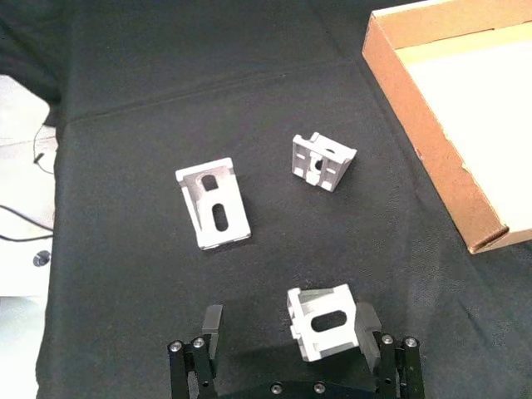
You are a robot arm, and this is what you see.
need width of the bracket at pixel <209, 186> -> 1.4 inches.
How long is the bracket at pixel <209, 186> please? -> 2.1 inches.
